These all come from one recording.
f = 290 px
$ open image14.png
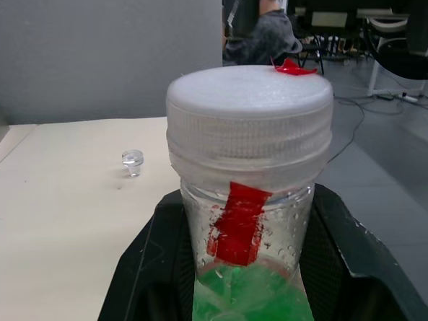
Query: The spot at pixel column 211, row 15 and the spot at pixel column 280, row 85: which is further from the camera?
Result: I'd go with the spot at pixel column 211, row 15.
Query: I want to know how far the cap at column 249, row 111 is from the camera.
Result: Somewhere near 5.3cm.
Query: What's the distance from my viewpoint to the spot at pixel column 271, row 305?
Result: It's 7.8cm away.
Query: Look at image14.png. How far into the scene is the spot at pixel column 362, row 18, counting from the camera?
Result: The camera is 15.8cm from the spot at pixel column 362, row 18.
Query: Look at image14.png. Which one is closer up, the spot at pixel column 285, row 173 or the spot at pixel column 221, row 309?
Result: Should be the spot at pixel column 285, row 173.
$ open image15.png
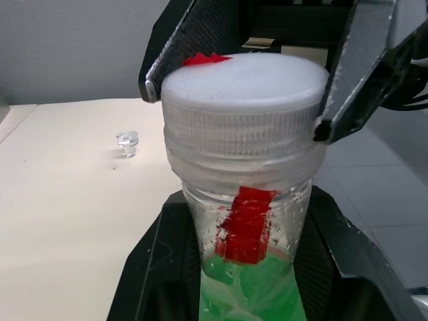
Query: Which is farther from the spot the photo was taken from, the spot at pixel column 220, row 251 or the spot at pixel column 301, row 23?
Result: I think the spot at pixel column 301, row 23.
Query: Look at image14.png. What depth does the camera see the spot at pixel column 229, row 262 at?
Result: 6.6cm, roughly.
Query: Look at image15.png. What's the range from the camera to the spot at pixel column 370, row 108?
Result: 6.5cm or so.
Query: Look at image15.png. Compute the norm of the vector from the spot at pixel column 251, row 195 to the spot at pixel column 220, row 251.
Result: About 1.9cm apart.
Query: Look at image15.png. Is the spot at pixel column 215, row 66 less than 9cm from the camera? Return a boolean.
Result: True
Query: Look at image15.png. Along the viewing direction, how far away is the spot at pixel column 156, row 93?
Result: Close to 6.4cm.
